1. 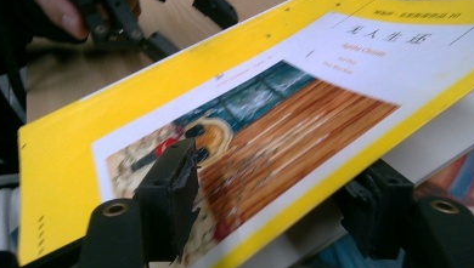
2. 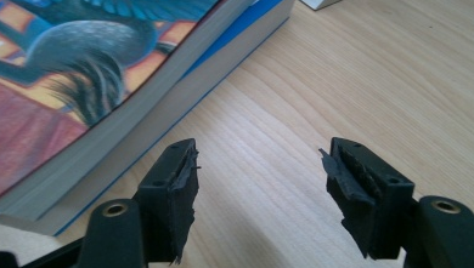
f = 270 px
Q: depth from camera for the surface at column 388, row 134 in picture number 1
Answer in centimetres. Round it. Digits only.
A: 10
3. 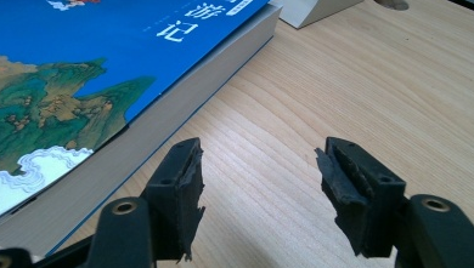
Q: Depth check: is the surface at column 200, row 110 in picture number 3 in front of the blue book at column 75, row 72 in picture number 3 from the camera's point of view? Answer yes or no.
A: No
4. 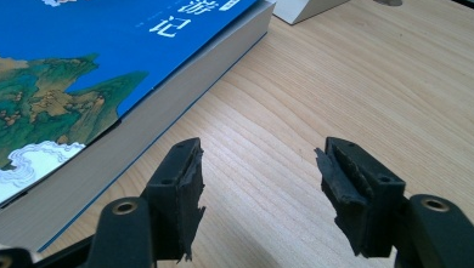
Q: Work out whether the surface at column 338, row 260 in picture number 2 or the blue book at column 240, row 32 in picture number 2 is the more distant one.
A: blue book at column 240, row 32 in picture number 2
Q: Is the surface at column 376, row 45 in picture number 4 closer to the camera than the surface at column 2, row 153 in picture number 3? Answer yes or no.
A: No
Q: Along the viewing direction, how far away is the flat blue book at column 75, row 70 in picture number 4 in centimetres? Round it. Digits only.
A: 15
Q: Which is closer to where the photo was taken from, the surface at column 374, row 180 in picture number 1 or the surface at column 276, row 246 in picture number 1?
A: surface at column 374, row 180 in picture number 1
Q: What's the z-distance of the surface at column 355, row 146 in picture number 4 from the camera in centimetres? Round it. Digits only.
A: 9
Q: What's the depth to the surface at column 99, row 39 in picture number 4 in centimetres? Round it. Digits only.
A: 17
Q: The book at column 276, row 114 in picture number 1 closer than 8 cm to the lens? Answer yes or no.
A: No
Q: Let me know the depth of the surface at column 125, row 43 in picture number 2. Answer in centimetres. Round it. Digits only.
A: 12
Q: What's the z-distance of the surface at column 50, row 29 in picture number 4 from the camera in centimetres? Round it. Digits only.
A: 17
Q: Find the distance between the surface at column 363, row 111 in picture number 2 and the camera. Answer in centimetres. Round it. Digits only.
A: 19
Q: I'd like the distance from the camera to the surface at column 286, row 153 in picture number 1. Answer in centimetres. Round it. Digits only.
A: 11
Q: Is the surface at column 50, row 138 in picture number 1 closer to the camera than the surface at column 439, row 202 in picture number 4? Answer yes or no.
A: No
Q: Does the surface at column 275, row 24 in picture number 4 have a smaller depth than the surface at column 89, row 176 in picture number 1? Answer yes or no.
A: No
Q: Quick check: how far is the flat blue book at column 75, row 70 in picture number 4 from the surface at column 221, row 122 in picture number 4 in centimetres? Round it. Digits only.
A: 9
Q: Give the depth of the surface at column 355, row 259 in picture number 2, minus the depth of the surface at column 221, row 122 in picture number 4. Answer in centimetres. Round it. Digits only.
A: -5
